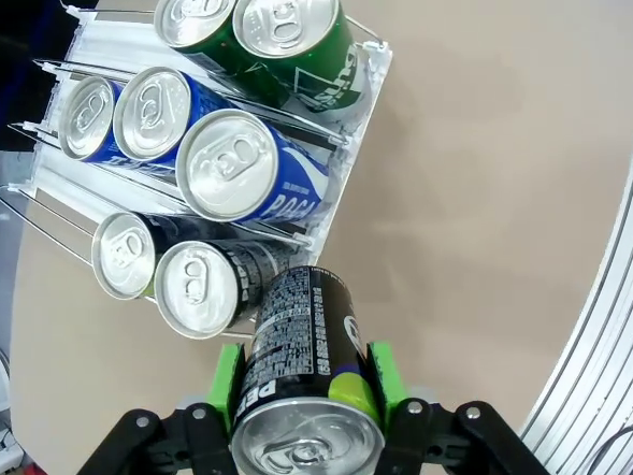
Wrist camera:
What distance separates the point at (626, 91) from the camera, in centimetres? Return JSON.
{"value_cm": 24}
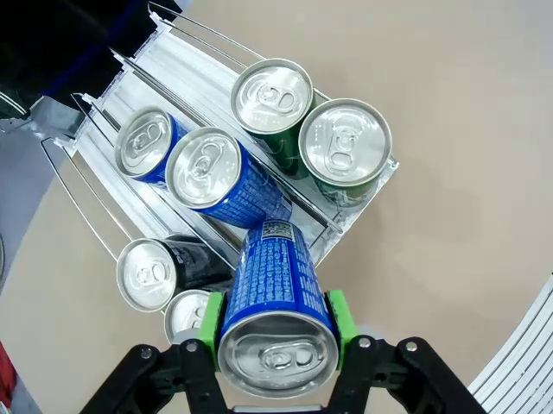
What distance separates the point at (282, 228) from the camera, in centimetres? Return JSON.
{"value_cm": 20}
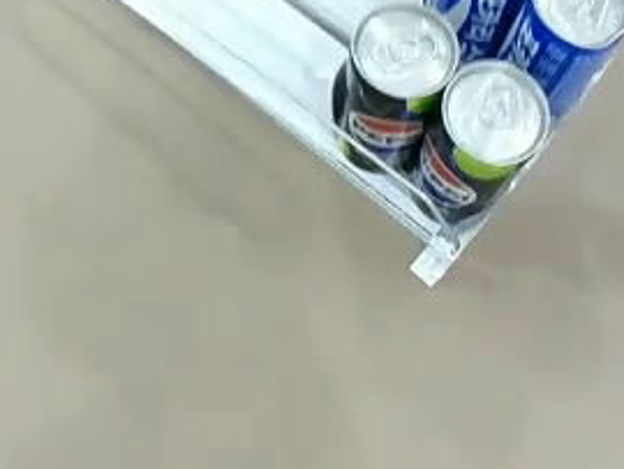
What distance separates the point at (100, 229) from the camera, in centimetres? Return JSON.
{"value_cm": 49}
